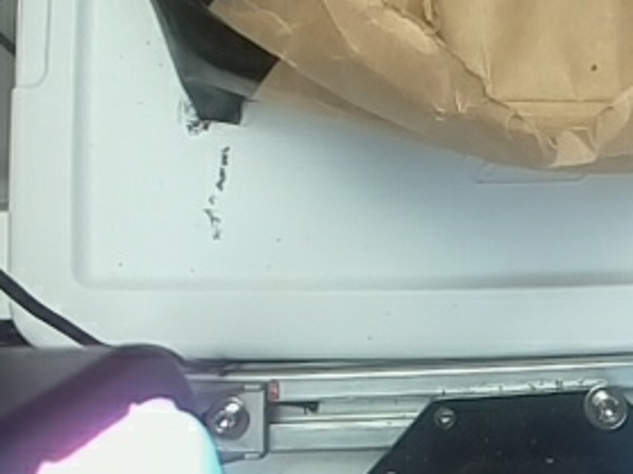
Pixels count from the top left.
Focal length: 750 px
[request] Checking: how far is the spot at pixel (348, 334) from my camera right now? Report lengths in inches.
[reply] 11.3 in
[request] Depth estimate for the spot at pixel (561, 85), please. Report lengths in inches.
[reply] 10.8 in
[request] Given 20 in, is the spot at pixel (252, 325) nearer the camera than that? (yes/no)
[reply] Yes
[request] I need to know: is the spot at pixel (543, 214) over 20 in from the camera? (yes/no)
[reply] No
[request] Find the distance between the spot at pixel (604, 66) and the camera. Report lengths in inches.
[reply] 10.7 in
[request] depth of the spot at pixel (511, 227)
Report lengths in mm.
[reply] 275 mm
